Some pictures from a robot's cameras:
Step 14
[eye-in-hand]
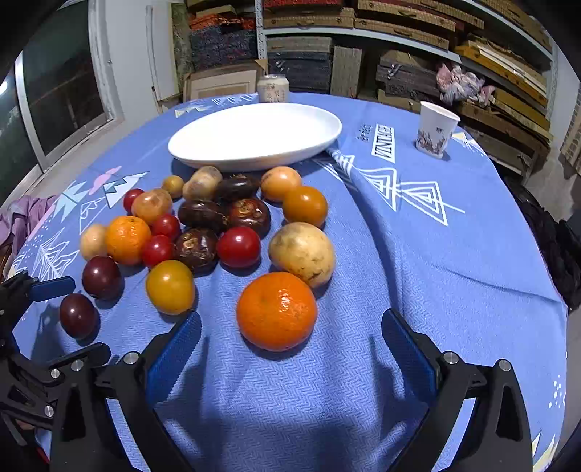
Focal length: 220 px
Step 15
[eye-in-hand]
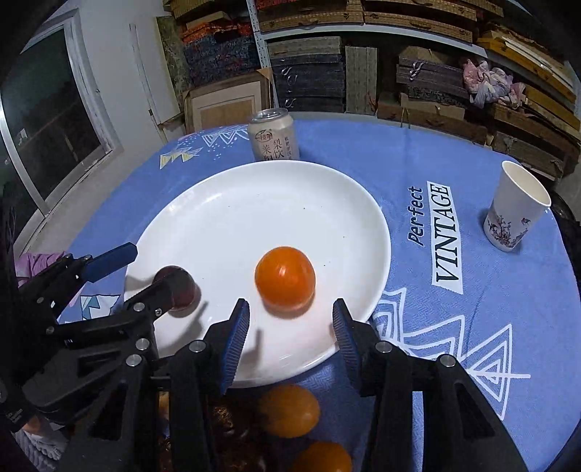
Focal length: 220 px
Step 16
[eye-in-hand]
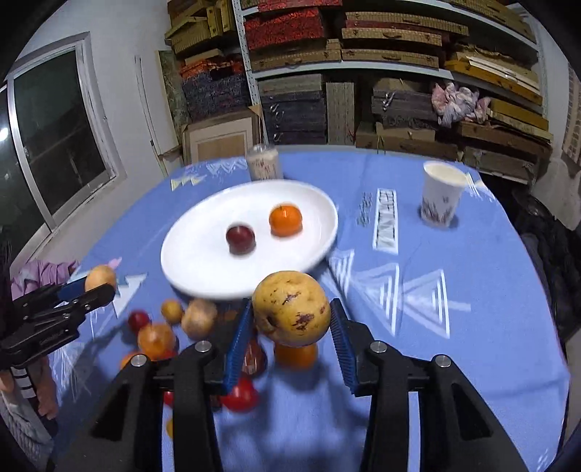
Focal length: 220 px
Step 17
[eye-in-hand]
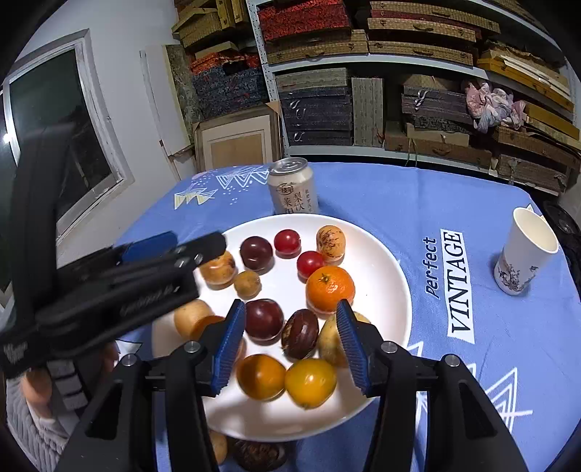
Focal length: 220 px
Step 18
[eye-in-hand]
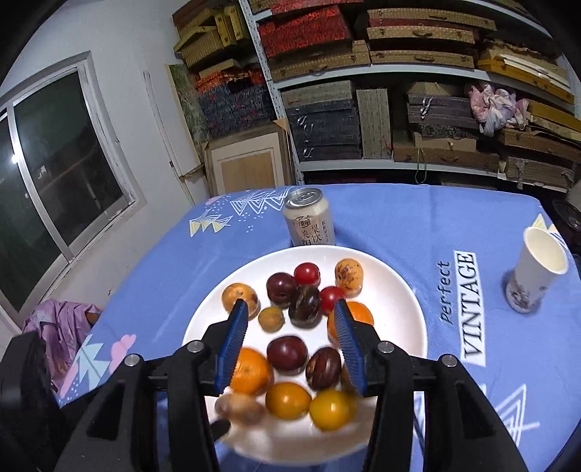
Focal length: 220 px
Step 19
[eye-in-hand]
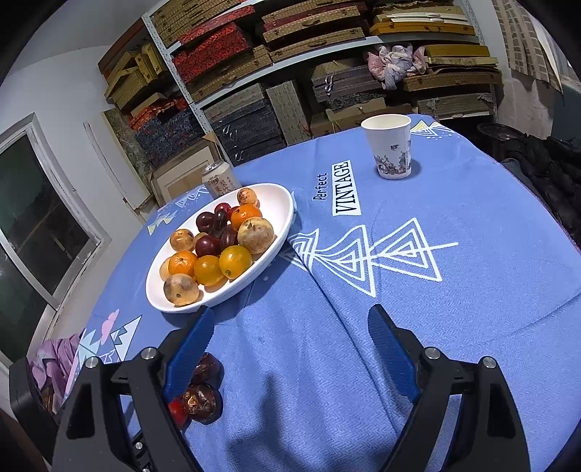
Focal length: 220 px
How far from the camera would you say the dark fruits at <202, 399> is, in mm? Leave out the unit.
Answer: 147
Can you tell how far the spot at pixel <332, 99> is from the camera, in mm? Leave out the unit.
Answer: 1023
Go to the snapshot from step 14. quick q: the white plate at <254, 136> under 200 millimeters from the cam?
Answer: no
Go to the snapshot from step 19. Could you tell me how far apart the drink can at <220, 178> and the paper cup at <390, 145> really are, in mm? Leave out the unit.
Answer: 299
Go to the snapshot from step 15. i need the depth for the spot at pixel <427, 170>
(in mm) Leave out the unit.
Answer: 269
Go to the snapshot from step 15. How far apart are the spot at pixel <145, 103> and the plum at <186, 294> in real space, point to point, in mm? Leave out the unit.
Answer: 1456
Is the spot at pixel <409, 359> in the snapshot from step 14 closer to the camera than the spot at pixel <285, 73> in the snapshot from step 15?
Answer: yes
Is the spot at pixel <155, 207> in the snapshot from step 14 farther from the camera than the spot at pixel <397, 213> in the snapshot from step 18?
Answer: no
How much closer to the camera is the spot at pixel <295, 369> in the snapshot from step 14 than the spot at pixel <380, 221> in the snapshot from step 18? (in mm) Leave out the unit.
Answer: 225
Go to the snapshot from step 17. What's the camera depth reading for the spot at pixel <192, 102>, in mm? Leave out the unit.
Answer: 1224
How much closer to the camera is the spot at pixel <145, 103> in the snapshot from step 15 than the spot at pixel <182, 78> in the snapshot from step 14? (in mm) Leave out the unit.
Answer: 194
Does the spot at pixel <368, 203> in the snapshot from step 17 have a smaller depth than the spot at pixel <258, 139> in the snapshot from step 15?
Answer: no
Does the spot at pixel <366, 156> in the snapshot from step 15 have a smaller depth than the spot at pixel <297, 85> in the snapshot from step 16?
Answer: yes
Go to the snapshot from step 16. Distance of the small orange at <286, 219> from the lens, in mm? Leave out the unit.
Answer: 290
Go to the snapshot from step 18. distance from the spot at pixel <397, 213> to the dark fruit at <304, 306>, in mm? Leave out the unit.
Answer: 241
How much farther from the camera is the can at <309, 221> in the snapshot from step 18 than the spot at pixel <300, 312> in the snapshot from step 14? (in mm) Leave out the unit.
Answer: 176
